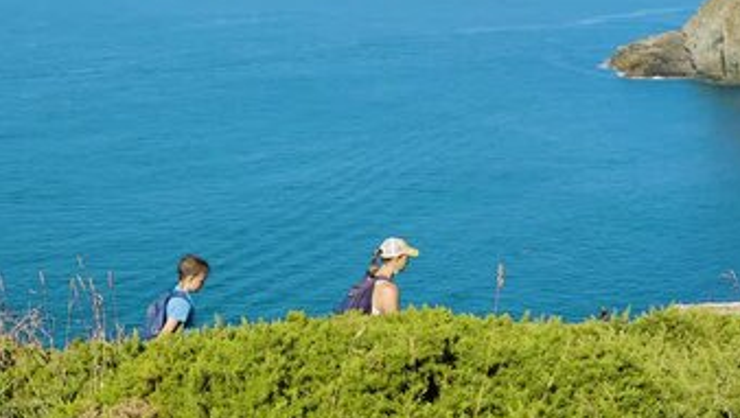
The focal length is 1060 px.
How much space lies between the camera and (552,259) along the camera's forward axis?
54021mm

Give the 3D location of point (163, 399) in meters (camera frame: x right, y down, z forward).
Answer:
(-1.48, 1.36, 7.51)

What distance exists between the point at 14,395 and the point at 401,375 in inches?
119

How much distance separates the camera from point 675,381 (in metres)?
7.40

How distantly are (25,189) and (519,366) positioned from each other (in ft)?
190

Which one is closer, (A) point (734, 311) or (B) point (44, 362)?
(B) point (44, 362)

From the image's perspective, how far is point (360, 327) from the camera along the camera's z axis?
8.53 m

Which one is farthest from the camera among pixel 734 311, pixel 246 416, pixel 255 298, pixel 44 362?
pixel 255 298

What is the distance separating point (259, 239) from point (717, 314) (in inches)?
1706

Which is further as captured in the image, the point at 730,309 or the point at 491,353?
the point at 730,309

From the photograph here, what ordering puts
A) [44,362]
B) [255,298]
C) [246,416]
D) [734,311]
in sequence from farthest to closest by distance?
1. [255,298]
2. [734,311]
3. [44,362]
4. [246,416]

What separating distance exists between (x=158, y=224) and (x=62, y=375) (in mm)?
48273

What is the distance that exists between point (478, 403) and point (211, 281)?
138 ft

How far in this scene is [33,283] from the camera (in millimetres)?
45803

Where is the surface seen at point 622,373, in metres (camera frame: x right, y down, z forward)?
(1.78, 1.16, 7.72)

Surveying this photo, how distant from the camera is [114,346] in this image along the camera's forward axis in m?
8.82

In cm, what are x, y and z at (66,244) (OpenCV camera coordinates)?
(-1529, 178, 5245)

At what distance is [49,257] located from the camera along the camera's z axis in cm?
5049

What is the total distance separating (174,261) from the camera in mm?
50596

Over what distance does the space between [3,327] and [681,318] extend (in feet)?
23.2

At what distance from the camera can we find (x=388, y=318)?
29.9 ft

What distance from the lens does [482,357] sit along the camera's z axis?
7.89 m

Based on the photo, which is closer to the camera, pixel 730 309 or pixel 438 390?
pixel 438 390
